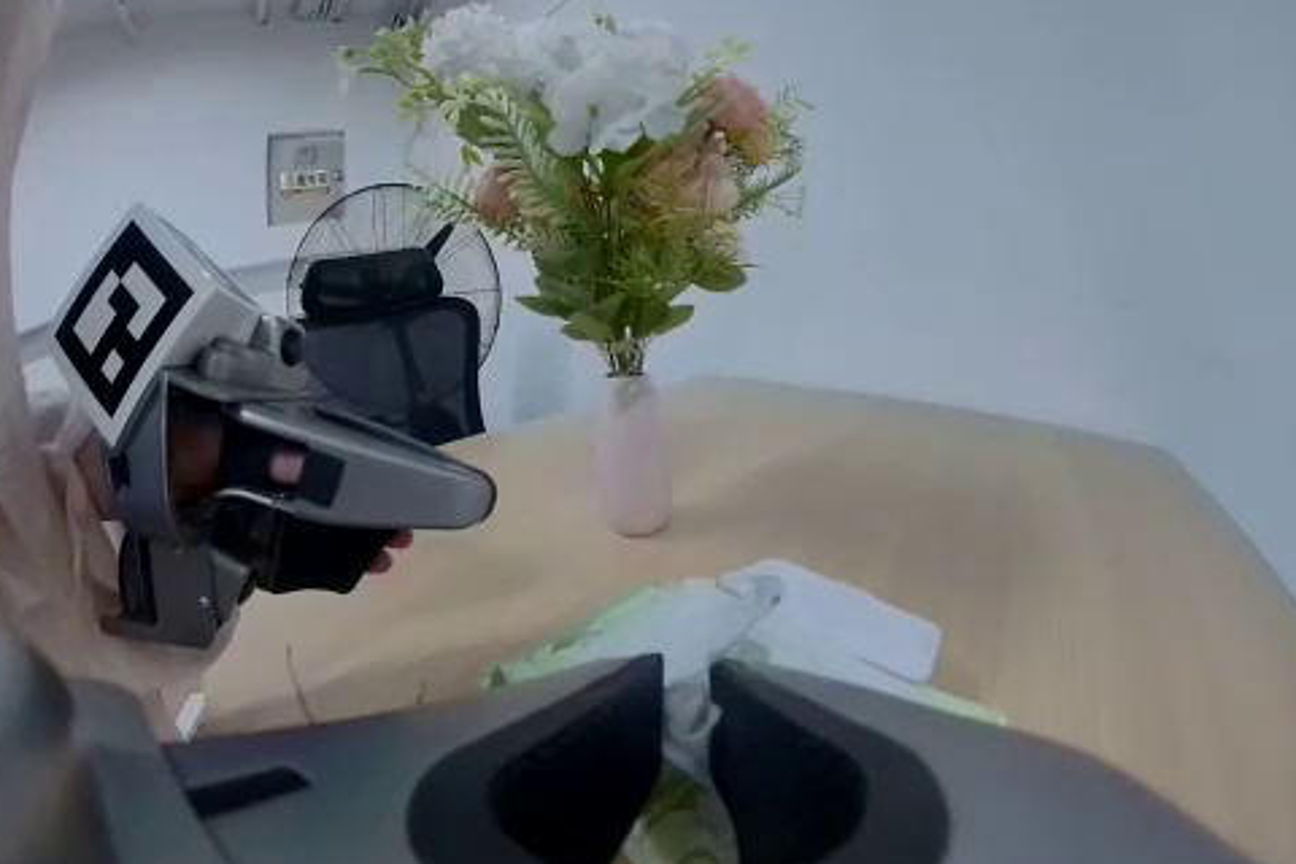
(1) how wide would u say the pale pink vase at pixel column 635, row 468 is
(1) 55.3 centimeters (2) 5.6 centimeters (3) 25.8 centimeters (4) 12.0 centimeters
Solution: (2) 5.6 centimeters
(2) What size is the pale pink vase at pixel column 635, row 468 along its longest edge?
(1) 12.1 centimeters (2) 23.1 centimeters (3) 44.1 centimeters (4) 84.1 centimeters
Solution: (1) 12.1 centimeters
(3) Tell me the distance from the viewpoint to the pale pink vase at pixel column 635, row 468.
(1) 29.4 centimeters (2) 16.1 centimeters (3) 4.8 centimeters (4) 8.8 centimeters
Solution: (1) 29.4 centimeters
